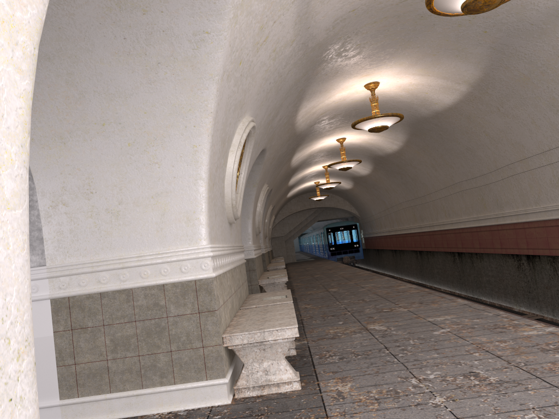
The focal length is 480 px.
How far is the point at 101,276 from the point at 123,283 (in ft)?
0.59

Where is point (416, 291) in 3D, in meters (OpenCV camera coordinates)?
(2.50, 1.49, 8.86)

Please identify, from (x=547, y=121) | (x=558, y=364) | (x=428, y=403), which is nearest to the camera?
(x=428, y=403)

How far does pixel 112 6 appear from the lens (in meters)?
3.04

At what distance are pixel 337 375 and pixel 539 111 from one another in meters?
6.24

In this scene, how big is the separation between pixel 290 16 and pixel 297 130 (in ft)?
18.8

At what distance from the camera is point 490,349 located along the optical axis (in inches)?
168

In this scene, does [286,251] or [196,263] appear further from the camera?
[286,251]

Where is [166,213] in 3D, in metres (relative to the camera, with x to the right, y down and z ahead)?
(-0.89, 0.03, 3.84)

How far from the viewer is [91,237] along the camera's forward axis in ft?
12.6

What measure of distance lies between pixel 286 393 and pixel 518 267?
8.63 meters

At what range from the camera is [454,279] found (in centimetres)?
1482

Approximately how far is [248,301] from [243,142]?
2109mm

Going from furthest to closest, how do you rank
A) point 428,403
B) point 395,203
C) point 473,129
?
point 395,203
point 473,129
point 428,403

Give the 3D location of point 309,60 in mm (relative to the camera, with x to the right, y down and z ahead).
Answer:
(399, -2003, 6495)

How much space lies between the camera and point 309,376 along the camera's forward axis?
4.18m

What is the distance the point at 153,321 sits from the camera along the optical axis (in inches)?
149

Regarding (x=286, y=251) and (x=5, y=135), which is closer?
(x=5, y=135)

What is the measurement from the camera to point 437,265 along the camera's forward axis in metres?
16.3

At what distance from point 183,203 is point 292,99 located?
425 centimetres

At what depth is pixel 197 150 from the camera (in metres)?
3.79

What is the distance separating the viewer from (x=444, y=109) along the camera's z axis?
10199mm

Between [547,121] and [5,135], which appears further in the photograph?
[547,121]
